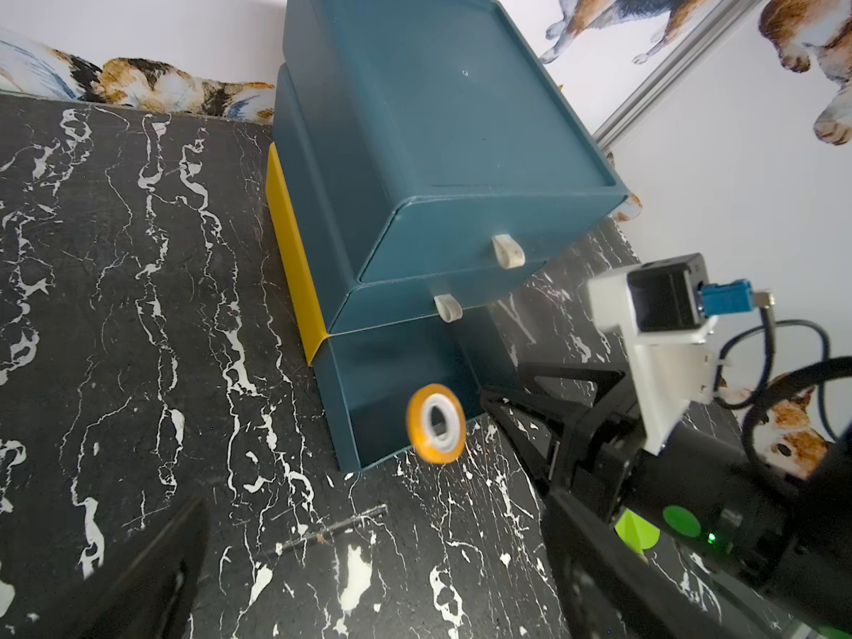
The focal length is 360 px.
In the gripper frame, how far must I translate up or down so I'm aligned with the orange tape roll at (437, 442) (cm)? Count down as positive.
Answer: 12.5
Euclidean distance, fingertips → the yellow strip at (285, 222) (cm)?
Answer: 29.0
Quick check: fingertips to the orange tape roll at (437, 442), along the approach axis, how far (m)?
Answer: 0.146
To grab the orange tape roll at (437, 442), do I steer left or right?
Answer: right
